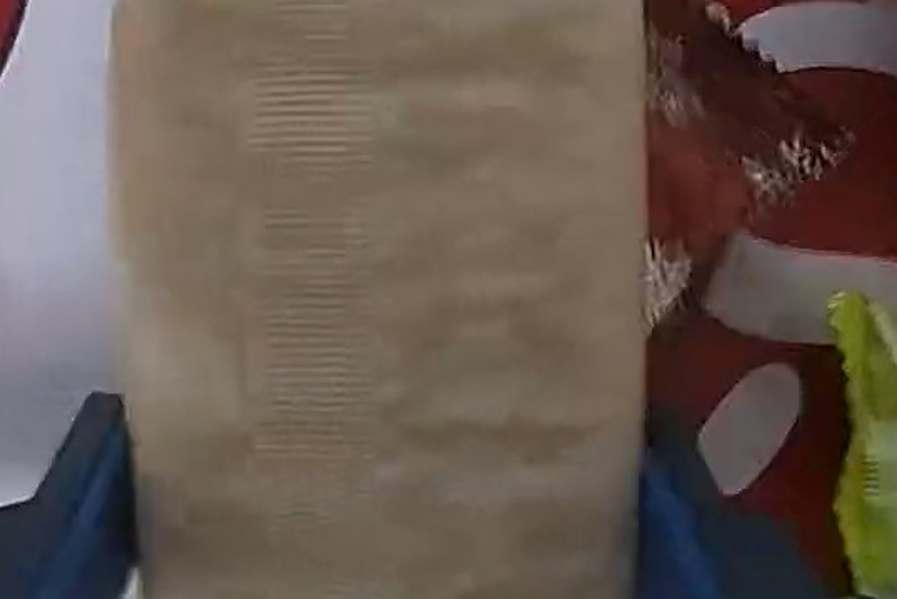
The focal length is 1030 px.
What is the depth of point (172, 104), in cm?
10.1
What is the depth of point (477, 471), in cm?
10.0
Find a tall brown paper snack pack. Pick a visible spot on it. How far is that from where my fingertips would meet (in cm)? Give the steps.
Where the fingertips would meet: at (363, 429), depth ~ 13.1 cm
Tall brown paper snack pack: at (375, 112), depth ~ 10.0 cm
Ahead = object depth - fingertip depth = 10.0 - 13.1 = -3.1 cm
Right of the fingertips ~ 0.1 cm
Down from the fingertips ~ -4.0 cm
Total distance = sqrt(ahead**2 + right**2 + down**2) = sqrt((-3.1)**2 + 0.1**2 + (-4.0)**2) = 5.1 cm
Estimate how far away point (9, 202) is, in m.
0.128
